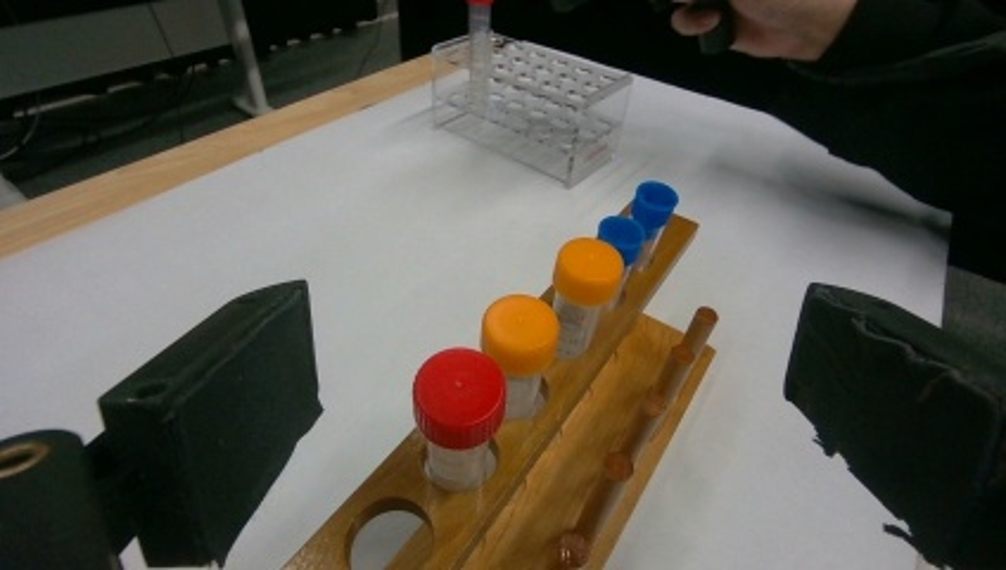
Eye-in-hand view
Query: With a gradient filter shading the lower part of the frame, which of the orange-capped tube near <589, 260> or the red cap near <459, 385> receives heavier shading?
Result: the red cap
Query: Which of the red cap near <459, 385> or the orange-capped tube has the larger y coordinate if y increases upward in the image?
Result: the orange-capped tube
